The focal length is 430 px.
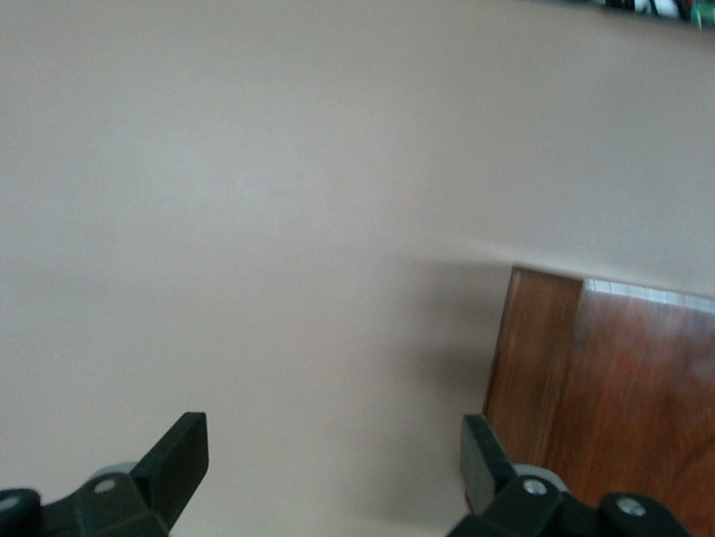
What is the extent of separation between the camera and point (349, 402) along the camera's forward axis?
0.631m

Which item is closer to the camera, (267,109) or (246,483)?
(267,109)

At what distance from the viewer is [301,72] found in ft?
1.965

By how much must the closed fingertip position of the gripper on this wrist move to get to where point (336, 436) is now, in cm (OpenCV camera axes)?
(-2.5, 17.8, 47.2)

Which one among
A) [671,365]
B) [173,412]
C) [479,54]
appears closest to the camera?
[671,365]

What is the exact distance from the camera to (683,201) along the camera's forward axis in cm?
58.9

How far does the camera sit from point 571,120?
58.8cm

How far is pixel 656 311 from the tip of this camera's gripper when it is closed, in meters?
0.363

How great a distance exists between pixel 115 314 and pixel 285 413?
291 mm

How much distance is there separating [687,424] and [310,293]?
0.452 m

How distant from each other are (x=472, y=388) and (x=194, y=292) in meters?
0.424

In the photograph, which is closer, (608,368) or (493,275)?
(608,368)

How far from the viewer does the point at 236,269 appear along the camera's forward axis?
62.4 centimetres

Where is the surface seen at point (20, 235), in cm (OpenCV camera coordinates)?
(-50.2, -5.6, 63.3)

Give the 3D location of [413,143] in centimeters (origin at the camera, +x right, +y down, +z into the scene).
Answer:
(7.3, -17.9, 60.0)

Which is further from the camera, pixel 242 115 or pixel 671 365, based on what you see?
pixel 242 115

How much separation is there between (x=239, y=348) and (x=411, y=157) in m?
0.368

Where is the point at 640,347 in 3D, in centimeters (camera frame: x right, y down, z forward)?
(25.8, 6.8, 39.6)

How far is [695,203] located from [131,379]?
0.844 m

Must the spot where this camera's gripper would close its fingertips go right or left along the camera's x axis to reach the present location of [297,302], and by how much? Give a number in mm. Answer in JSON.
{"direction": "left", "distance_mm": 81}

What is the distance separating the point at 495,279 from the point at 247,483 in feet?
1.560

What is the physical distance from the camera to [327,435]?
63.6 centimetres

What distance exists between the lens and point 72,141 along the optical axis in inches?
24.39

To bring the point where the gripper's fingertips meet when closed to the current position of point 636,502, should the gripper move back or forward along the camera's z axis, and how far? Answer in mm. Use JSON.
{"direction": "back", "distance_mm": 69}

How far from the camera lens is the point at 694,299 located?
391mm

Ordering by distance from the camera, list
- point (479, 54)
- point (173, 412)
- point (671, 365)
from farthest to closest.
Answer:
1. point (173, 412)
2. point (479, 54)
3. point (671, 365)

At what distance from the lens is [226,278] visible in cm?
62.6
